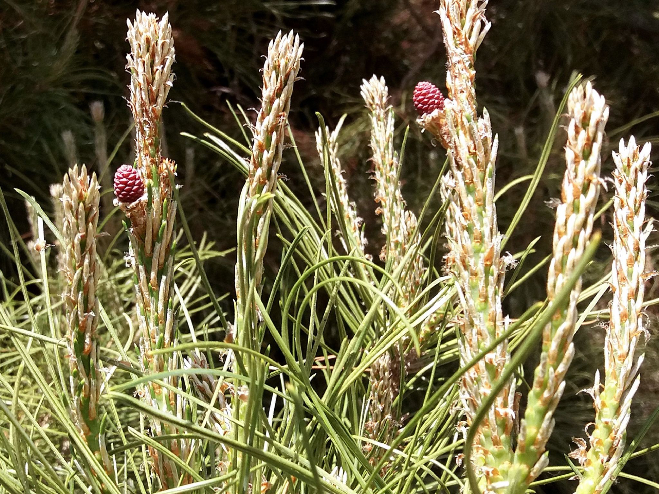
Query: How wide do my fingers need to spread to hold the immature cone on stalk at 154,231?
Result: 16 mm.
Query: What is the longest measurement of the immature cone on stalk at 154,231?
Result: 160 mm.
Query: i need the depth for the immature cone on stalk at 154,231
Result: 237 mm.
